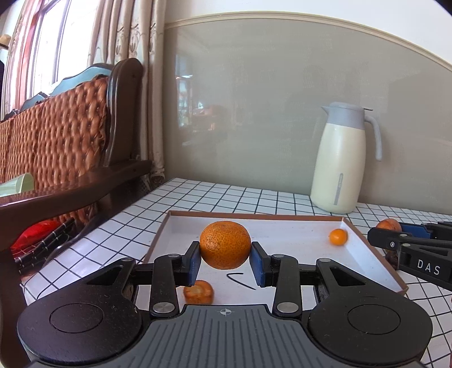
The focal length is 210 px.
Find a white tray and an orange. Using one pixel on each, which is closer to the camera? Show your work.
White tray: pixel (299, 237), depth ≈ 37.8 cm
Orange: pixel (225, 242), depth ≈ 13.3 cm
Compare the depths: 13.3 < 37.8
Closer to the camera: orange
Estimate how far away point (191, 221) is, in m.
0.369
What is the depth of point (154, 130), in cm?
65.1
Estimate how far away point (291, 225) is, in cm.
37.4
